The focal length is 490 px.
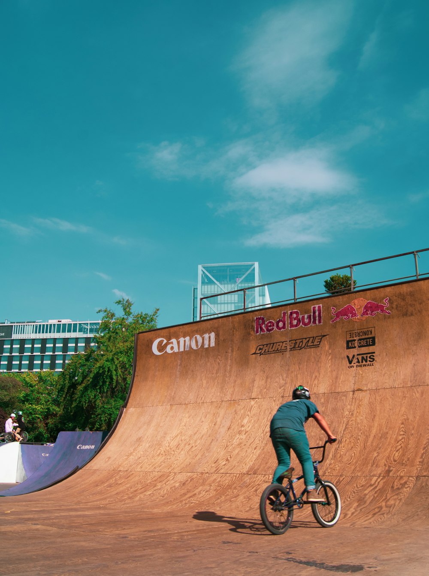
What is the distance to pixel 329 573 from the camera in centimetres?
373

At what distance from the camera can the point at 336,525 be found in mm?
6383

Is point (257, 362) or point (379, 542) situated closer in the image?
point (379, 542)

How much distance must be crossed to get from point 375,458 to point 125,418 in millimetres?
8297

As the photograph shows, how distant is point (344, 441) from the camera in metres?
9.08

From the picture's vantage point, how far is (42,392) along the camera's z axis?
6109cm

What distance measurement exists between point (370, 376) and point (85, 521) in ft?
20.7

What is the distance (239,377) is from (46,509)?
18.9ft

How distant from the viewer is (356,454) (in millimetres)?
8609

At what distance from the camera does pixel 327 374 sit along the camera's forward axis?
11.0m

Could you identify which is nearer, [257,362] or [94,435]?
[257,362]

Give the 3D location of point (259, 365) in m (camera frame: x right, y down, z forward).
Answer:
(1.17, 2.00, 12.66)

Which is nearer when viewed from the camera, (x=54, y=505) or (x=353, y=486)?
(x=353, y=486)

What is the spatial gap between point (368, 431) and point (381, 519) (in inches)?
101

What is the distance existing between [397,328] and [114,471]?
289 inches

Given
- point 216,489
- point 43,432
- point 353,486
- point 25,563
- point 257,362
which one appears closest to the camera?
point 25,563

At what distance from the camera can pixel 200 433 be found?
11797mm

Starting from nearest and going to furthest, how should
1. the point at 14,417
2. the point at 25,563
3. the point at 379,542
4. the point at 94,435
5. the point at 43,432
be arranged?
1. the point at 25,563
2. the point at 379,542
3. the point at 94,435
4. the point at 14,417
5. the point at 43,432

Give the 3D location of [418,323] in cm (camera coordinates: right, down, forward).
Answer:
(428, 74, 1030)

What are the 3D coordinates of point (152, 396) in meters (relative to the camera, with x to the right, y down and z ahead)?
(-1.87, 3.24, 14.71)

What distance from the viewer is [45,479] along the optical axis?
46.9ft

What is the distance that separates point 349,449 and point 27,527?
17.9 feet

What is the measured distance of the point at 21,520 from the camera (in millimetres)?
6941
